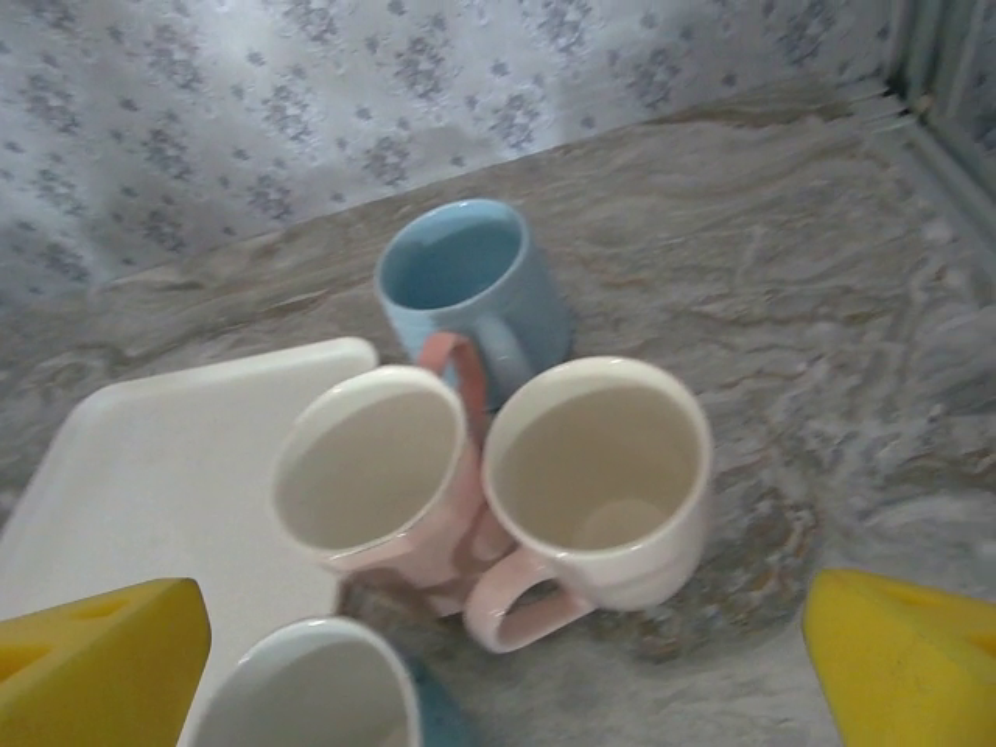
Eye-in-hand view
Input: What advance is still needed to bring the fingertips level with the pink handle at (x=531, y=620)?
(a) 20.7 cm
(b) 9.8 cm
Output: b
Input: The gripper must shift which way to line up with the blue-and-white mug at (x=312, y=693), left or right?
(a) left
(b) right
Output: a
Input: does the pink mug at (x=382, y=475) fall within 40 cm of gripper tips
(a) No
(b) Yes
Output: b
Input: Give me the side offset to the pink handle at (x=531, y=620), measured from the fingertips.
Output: 1.1 cm to the right
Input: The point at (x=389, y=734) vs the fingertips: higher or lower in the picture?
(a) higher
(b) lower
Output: b
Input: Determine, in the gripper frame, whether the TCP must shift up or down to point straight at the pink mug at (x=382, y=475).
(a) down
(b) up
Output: a
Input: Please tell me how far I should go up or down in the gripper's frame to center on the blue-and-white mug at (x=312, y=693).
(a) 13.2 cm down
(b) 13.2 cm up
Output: a
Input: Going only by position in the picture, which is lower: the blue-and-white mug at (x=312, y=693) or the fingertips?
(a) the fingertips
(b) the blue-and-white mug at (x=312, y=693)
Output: b
